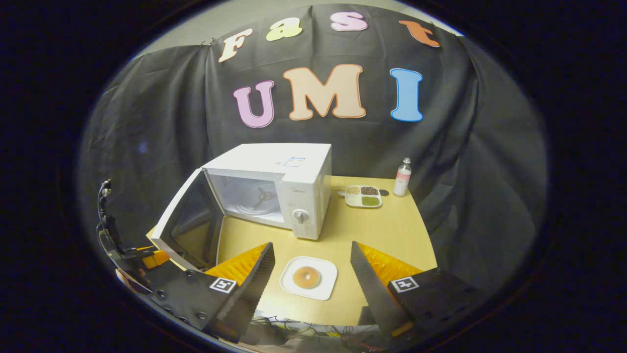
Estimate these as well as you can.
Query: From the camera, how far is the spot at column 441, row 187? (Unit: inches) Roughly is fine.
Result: ~27 inches
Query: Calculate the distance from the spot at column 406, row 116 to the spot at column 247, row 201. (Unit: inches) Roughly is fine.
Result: ~32 inches
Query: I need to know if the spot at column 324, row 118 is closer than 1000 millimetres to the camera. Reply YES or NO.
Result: YES
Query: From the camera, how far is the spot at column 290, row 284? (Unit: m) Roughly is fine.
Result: ~0.32 metres
